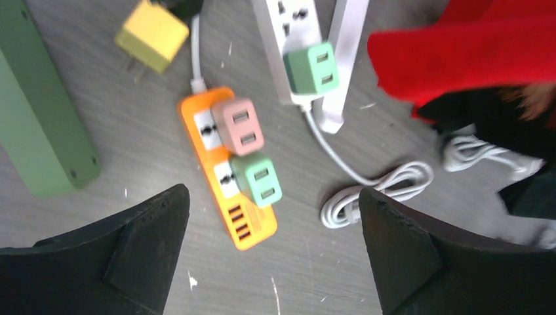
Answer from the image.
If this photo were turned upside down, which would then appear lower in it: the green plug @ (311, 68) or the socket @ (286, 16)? The socket.
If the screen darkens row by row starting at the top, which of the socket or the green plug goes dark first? The socket.
